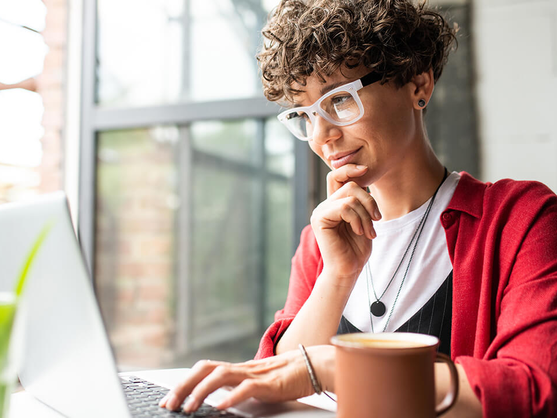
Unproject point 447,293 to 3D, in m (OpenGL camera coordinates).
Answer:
(0.34, -0.17, -1.07)

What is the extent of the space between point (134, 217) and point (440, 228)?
1906mm

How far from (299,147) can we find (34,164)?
4.75 feet

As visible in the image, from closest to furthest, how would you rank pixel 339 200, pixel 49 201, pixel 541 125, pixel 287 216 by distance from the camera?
pixel 49 201, pixel 339 200, pixel 541 125, pixel 287 216

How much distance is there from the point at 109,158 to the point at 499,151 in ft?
6.17

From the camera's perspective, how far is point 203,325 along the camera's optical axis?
253cm

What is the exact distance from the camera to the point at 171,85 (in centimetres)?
262

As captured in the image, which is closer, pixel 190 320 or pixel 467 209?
pixel 467 209

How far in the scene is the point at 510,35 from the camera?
2070mm

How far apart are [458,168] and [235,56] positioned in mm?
1145

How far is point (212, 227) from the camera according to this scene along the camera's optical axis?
2.54 metres

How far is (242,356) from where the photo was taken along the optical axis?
2.42 meters

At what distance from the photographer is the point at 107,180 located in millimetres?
2742

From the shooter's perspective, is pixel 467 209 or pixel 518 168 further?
pixel 518 168

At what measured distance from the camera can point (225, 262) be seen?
2510mm

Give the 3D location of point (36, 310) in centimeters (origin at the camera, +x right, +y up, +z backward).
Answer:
(-27, -11, -56)

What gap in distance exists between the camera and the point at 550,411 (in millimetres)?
667

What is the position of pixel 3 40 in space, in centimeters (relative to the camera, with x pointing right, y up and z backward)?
(-138, 85, -253)

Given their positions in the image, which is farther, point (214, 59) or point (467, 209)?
point (214, 59)

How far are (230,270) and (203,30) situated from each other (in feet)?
3.93

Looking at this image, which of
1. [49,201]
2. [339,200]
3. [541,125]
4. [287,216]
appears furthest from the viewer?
[287,216]

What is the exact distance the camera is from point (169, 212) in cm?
263

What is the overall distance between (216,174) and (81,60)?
1004 millimetres
